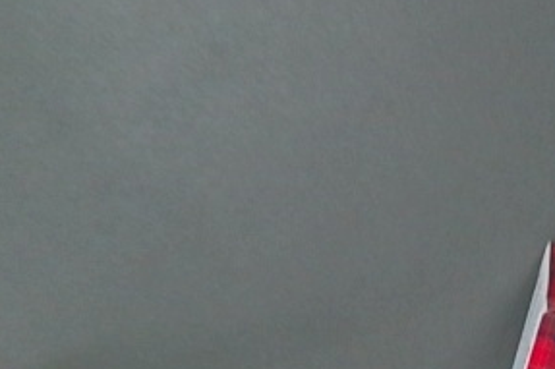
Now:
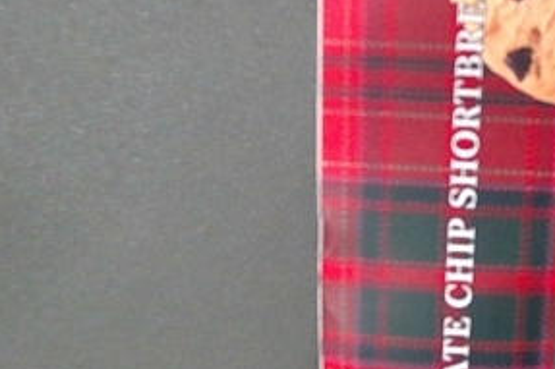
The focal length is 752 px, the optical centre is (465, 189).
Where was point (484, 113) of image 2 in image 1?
out of view
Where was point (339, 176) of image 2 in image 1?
out of view
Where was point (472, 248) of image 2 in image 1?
out of view
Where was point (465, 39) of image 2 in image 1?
out of view
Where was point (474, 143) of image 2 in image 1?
out of view
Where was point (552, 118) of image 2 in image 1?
out of view
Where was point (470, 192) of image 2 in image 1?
out of view
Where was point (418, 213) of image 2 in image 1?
out of view
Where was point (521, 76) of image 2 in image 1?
out of view
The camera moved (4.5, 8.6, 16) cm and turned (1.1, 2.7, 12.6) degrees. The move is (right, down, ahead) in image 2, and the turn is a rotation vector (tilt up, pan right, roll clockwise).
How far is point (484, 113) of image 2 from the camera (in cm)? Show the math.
Match in image 1: out of view, so can't triangulate
Depth by eye ≈ 11.3 cm
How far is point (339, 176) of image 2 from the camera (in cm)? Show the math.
Match in image 1: out of view, so can't triangulate
Depth by eye ≈ 11.5 cm
